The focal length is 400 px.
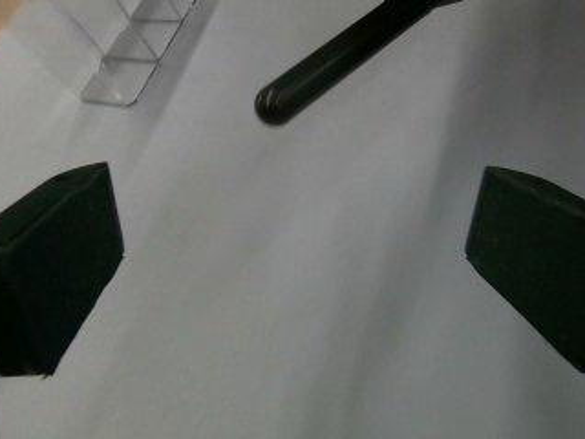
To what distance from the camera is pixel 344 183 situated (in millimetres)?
212

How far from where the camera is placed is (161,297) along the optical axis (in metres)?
0.21

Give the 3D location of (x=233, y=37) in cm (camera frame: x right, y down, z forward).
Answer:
(-4.3, -13.2, 28.3)

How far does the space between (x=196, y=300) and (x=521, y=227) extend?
0.16 meters

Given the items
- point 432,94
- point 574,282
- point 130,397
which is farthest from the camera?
point 432,94

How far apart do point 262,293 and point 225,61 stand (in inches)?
6.68

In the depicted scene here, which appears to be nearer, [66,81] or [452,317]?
[452,317]

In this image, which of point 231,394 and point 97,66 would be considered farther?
point 97,66

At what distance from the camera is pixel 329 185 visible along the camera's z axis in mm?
214

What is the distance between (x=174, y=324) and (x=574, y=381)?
0.17m

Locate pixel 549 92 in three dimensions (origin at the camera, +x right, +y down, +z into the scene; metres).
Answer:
(0.129, -0.064, 0.205)

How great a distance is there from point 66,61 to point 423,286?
25.9 centimetres

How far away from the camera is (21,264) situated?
0.06m

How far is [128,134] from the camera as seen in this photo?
10.55 inches

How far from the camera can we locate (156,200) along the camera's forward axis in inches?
9.37

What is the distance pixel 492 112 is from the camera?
0.21 meters

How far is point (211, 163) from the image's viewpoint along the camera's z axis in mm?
239

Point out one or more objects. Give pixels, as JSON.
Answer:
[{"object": "clear divided holder", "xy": [128, 57]}]
